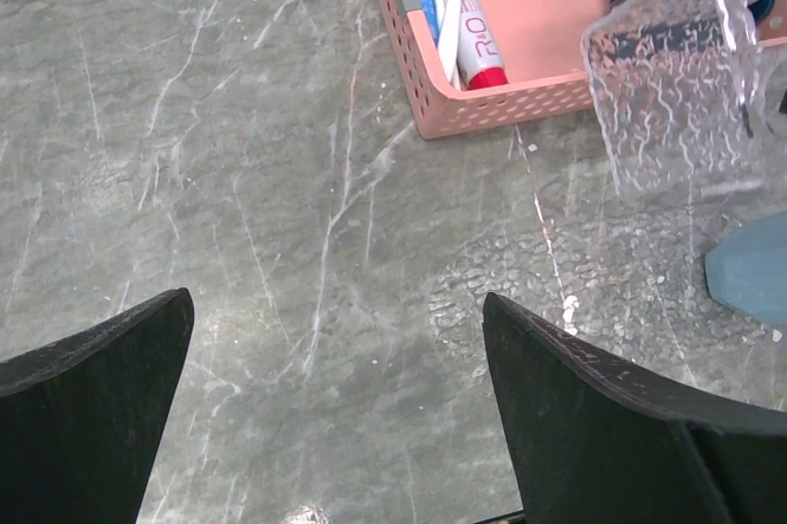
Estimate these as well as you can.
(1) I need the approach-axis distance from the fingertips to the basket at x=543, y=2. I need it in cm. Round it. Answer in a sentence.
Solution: The remaining forward travel before the fingers are even with the basket is 35 cm.
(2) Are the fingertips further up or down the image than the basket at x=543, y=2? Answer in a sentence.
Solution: In the image, the fingertips appear further down.
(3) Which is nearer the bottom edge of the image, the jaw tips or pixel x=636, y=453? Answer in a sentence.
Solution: Pixel x=636, y=453 is closer to the bottom edge than the jaw tips.
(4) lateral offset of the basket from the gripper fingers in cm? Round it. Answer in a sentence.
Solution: To be in line with the basket, the fingertips should slide 16 cm right.
